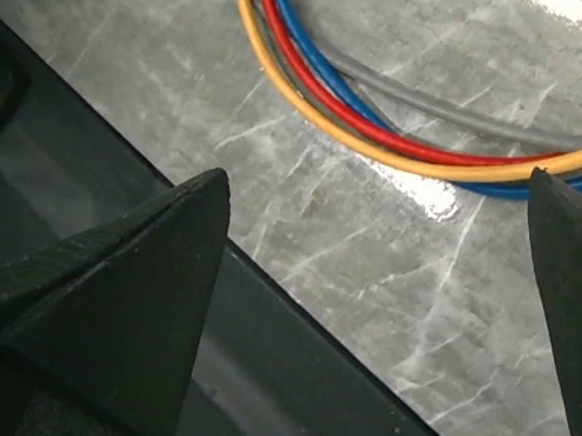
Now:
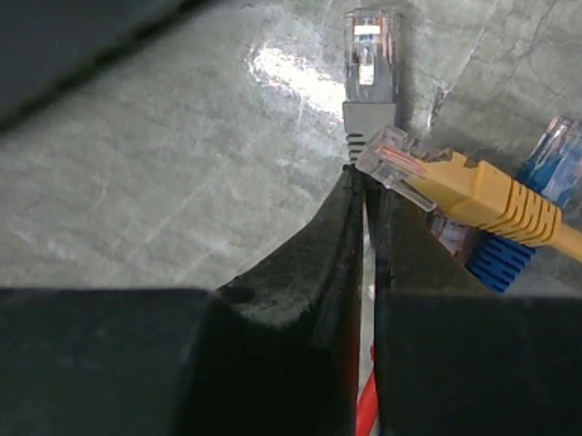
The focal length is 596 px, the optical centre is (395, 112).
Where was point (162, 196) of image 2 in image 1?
out of view
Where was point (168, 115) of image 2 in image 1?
out of view
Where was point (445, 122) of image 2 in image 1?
out of view
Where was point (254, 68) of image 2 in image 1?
out of view
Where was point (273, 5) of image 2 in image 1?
out of view
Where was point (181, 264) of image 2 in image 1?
out of view
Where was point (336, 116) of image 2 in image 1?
out of view
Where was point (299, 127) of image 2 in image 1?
out of view
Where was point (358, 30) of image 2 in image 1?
out of view
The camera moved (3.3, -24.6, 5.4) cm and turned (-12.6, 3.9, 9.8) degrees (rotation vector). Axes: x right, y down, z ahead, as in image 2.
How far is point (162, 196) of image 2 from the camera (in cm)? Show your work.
In image 1: out of view, so can't triangulate
Depth by eye: about 17.2 cm
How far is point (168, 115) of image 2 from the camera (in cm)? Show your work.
In image 1: out of view, so can't triangulate
Depth by eye: about 16.6 cm
